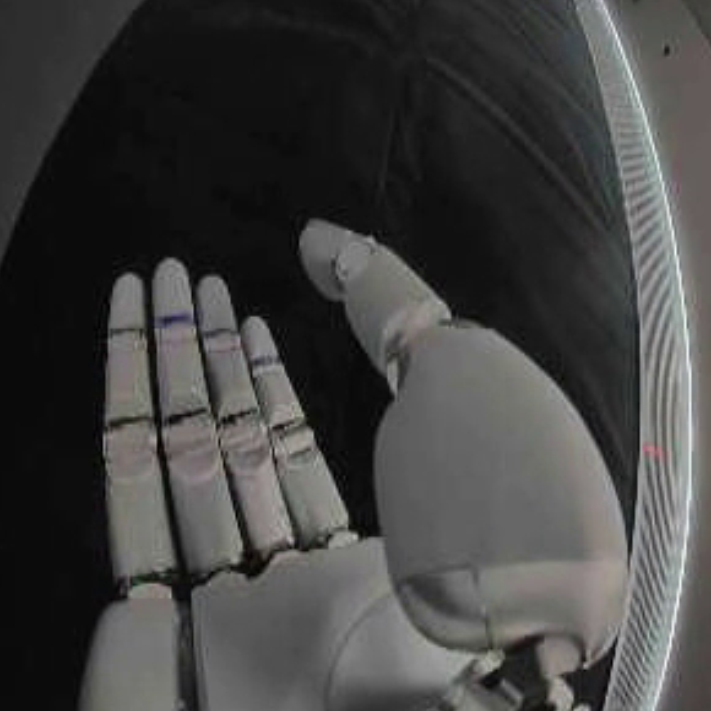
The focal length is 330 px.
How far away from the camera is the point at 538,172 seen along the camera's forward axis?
933 millimetres

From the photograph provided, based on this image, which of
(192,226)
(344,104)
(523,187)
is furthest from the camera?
(523,187)

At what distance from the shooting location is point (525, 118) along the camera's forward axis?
3.153 feet

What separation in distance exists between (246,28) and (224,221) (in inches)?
16.00

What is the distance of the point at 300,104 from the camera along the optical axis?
0.62 meters

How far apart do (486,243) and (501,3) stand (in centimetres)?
112.0

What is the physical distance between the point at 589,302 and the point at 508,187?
436mm

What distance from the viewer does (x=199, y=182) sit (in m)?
0.51

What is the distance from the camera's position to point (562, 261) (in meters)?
0.91

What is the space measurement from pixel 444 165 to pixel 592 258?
0.68m

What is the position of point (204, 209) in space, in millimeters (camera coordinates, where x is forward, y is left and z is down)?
(513, 258, -199)

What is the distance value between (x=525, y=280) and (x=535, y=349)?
152 mm

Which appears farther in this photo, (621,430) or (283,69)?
(621,430)

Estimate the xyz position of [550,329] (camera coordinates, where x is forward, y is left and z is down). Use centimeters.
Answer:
(84.4, -55.1, -5.8)

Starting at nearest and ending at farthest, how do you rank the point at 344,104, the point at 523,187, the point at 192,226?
the point at 192,226 → the point at 344,104 → the point at 523,187

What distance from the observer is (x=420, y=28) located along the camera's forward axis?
0.81 metres

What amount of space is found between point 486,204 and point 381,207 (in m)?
0.33

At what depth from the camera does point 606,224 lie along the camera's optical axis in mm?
1087

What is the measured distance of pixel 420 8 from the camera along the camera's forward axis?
833 mm

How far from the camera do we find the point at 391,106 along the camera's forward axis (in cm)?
71.9

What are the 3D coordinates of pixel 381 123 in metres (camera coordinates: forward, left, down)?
(0.697, -0.059, -0.430)

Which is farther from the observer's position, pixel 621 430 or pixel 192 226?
pixel 621 430
